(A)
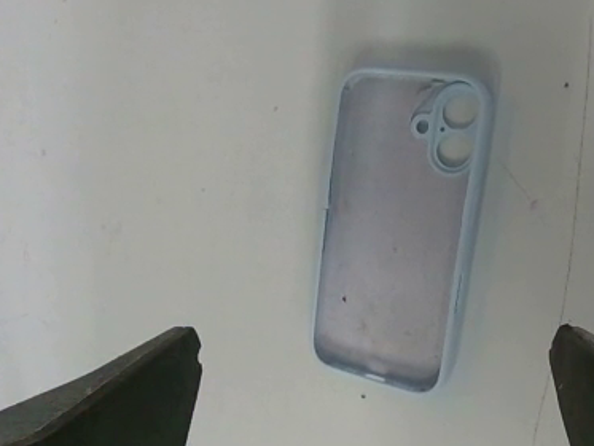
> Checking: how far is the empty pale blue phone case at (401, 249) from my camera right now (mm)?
300 millimetres
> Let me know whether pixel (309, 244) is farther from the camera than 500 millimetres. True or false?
false
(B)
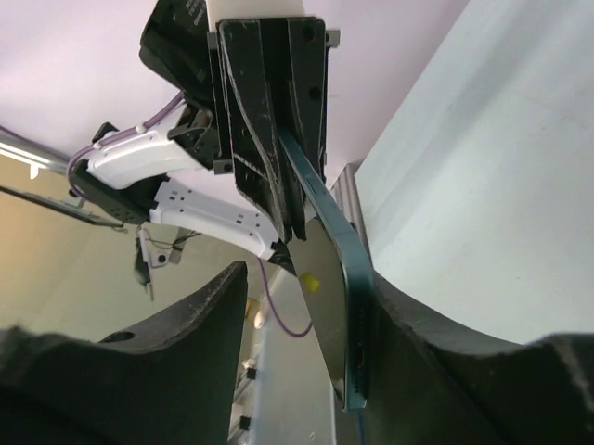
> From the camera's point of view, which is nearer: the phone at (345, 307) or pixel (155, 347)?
pixel (155, 347)
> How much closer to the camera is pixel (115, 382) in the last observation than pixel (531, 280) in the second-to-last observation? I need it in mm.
222 millimetres
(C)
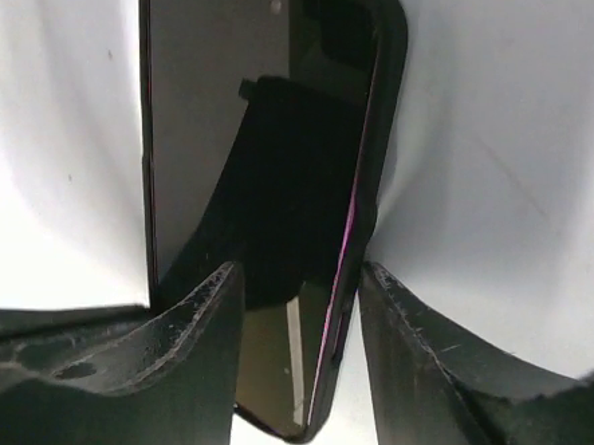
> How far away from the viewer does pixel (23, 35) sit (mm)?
195 millimetres
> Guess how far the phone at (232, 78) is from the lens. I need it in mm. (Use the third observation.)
146 millimetres
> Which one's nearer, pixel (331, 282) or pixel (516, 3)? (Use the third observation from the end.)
pixel (516, 3)
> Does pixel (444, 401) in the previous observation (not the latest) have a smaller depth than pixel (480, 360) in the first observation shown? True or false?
true
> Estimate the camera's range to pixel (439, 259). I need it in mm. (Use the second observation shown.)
428 millimetres
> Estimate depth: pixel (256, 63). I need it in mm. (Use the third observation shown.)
139 millimetres
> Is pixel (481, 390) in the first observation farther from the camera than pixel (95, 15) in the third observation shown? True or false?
true
